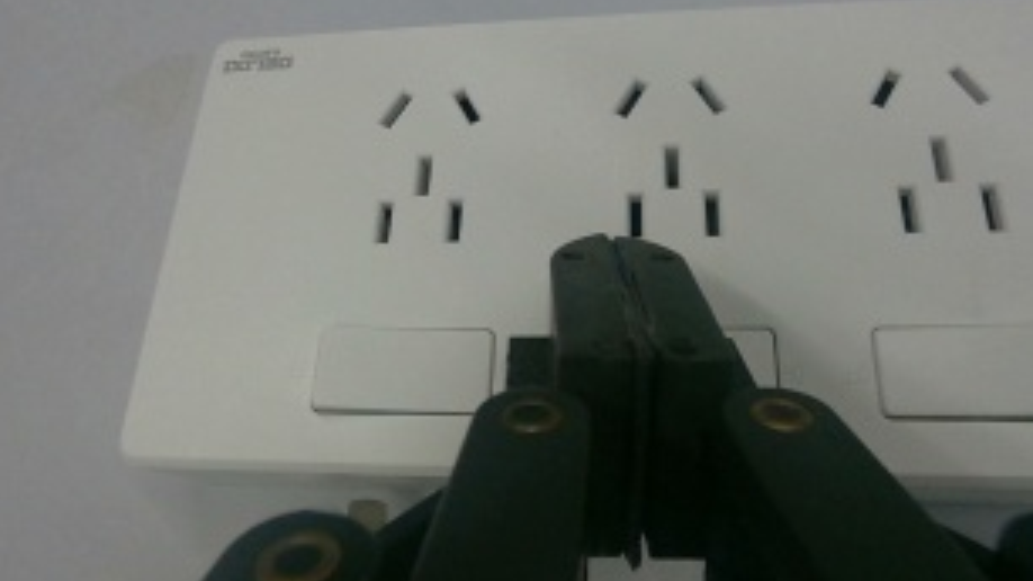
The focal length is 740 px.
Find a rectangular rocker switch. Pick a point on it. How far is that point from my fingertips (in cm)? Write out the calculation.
Where the fingertips would meet: at (603, 298), depth ≈ 11.2 cm
Rectangular rocker switch: at (403, 369), depth ≈ 11.9 cm
Forward = object depth - fingertip depth = 11.9 - 11.2 = 0.7 cm
Right of the fingertips ≈ -3.2 cm
Down from the fingertips ≈ 1.2 cm
Total distance = sqrt(forward^2 + right^2 + down^2) = sqrt(0.7^2 + (-3.2)^2 + 1.2^2) = 3.5 cm
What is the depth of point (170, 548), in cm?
13.8
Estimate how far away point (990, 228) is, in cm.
11.8
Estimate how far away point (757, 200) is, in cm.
12.2
